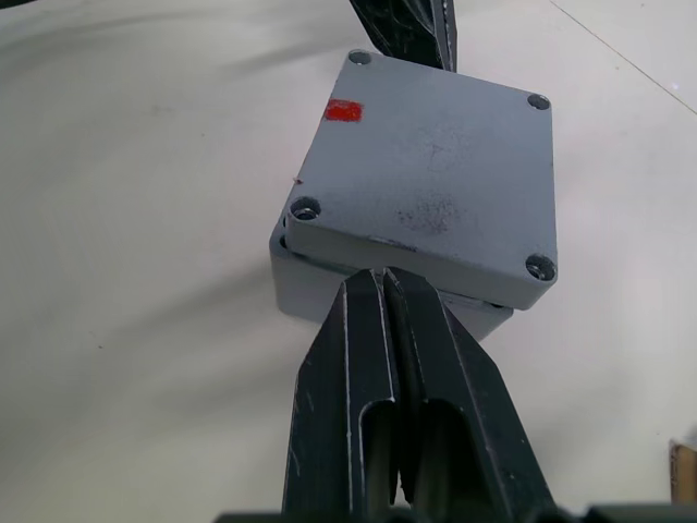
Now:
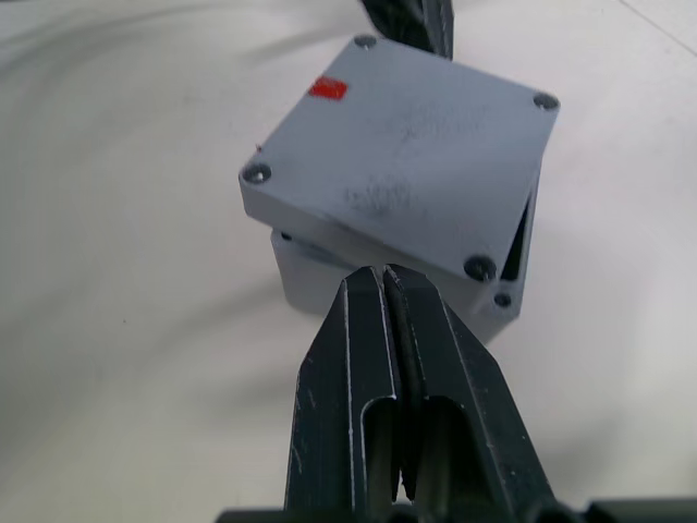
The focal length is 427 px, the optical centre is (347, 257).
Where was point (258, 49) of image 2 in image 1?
[243, 60]
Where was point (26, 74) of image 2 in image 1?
out of view
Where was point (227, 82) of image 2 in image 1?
[215, 93]
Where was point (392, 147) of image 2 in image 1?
[421, 162]
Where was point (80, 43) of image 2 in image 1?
[48, 51]
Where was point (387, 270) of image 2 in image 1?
on the gripper
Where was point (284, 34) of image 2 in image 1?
[268, 45]
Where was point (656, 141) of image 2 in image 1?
[621, 148]
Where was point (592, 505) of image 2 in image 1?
on the gripper
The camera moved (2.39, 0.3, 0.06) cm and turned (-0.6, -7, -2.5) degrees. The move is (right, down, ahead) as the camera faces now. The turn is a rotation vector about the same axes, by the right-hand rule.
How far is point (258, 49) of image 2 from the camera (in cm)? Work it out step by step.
In image 1: (243, 60)
Lens distortion: small
Without the rotation = (243, 60) rotated by (0.6, 7, 2.5) degrees = (305, 56)
Parallax in x = 305 - 258 = 47 px
Pixels from centre = 305 - 347 = -42 px
Depth = (focal length * move right - pixels from centre * move ahead) / parallax = (427 * 2.39 - (-42) * 0.06) / 47 = (1020.53 - (-2.52)) / 47 = 1023.05 / 47 = 21.8 cm
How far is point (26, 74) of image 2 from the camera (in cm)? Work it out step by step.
In image 1: out of view, so can't triangulate
Depth by eye: about 20.2 cm
